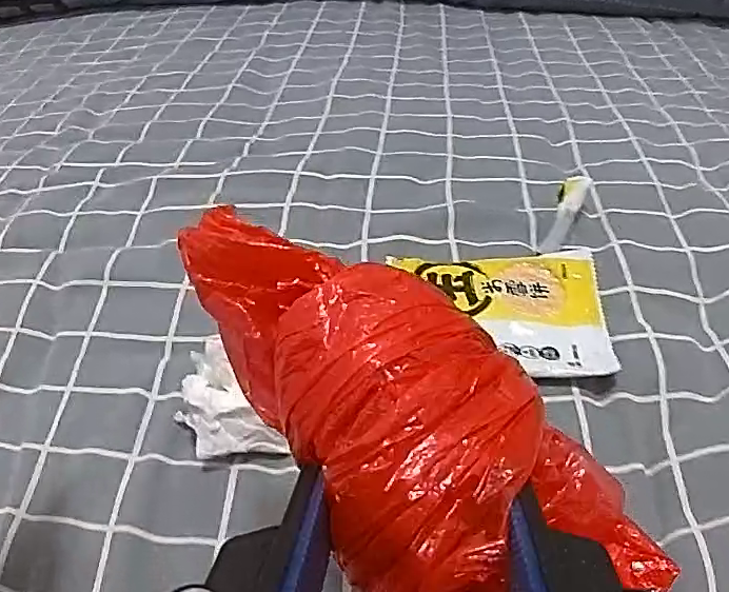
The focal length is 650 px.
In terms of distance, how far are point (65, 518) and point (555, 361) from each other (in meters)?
0.23

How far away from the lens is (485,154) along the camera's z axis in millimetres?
450

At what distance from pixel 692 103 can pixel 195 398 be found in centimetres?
52.4

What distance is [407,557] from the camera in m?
0.10

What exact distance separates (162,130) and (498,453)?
0.47m

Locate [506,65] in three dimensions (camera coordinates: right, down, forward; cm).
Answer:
(13.8, -23.1, 61.0)

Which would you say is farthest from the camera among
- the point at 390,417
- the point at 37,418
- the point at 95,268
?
the point at 95,268

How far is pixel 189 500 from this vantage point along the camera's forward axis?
0.24 metres

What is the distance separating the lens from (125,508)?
0.790ft

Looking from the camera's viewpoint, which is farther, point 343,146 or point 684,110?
point 684,110

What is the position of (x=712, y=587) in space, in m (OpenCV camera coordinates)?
(0.130, 0.110, 0.202)

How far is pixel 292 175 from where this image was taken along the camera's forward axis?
424 millimetres

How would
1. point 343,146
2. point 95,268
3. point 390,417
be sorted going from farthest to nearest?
point 343,146 → point 95,268 → point 390,417

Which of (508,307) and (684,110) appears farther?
(684,110)

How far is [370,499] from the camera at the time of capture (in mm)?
106

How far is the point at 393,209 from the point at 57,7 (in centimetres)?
73.9

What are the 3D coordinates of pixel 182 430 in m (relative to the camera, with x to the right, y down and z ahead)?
(-0.080, 0.058, 0.273)

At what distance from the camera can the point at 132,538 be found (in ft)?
0.75

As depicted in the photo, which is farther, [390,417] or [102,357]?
[102,357]

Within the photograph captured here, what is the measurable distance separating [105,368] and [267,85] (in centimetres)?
34.9

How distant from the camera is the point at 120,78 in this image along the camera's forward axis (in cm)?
61.0

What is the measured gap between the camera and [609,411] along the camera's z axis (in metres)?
0.27

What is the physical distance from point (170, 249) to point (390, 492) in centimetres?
29.7
